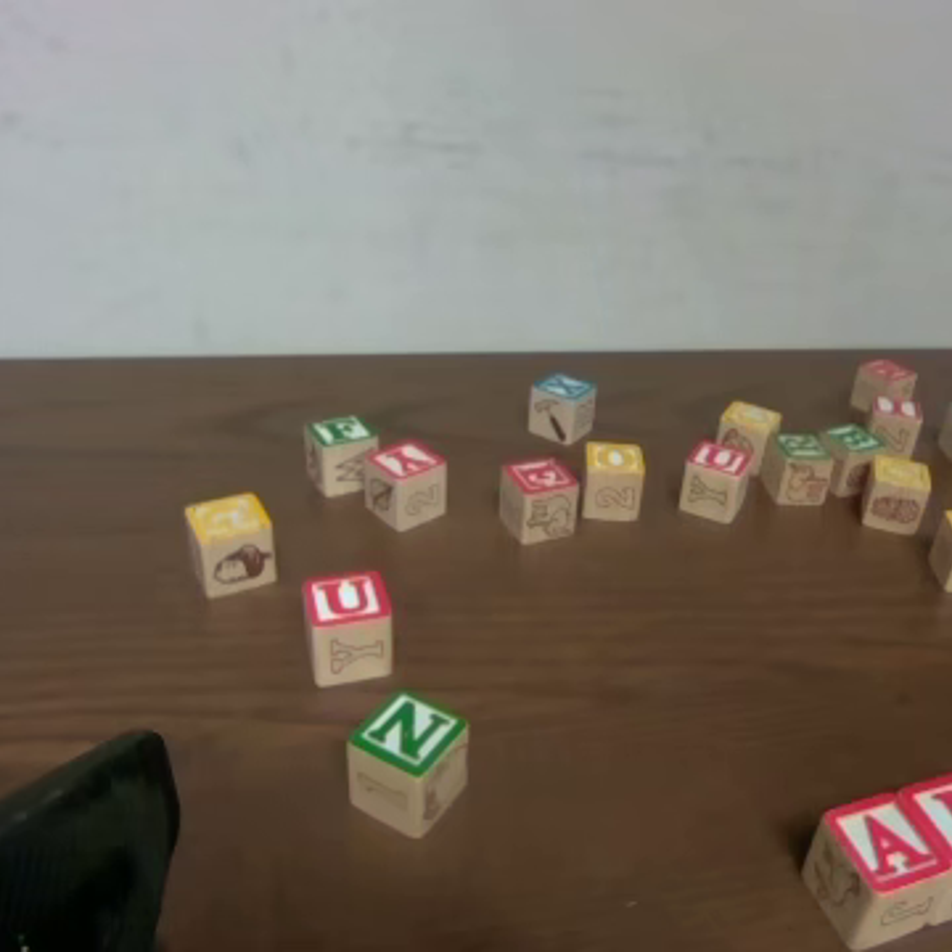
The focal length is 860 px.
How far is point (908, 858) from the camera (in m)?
0.26
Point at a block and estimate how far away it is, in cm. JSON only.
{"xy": [408, 744], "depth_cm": 27.3}
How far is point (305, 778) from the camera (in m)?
0.29
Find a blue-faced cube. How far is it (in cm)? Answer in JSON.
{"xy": [561, 397], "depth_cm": 50.7}
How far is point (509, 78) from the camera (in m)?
0.54
